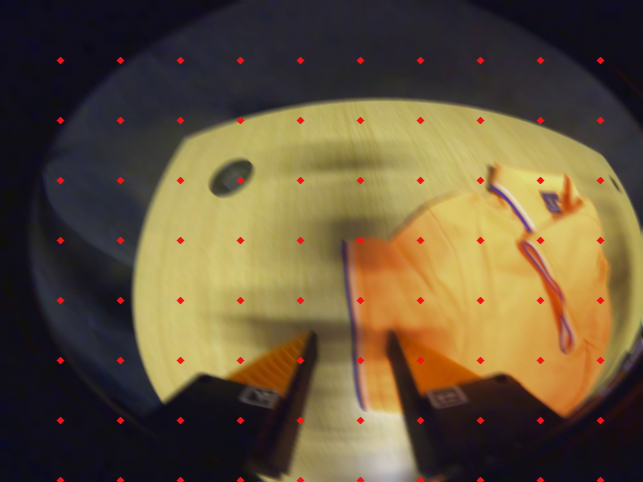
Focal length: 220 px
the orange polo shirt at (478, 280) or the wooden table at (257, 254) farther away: the wooden table
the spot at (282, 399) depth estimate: 62 millimeters
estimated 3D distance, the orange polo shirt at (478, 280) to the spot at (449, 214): 67 millimeters
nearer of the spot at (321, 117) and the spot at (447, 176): the spot at (447, 176)
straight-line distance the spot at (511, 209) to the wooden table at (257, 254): 240 millimeters
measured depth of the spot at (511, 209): 138 millimeters
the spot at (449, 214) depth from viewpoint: 153 millimeters
